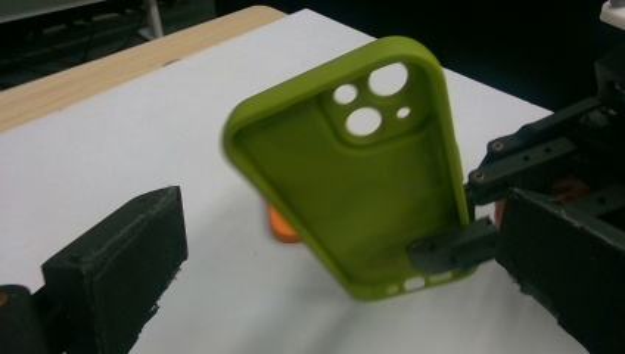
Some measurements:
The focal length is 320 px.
which is deeper the spot at (559, 151) or the spot at (325, 129)
Answer:
The spot at (559, 151).
Quick one: depth of the spot at (317, 183)?
Answer:
About 13.2 cm.
Could you estimate how far the spot at (184, 115) is from the camera?
Answer:
About 31.9 cm.
Which is closest to the camera between the spot at (435, 121) and the spot at (213, 96)?
Answer:
The spot at (435, 121).
I'd like the distance from the camera to the spot at (276, 185).
Answer:
About 13.0 cm.
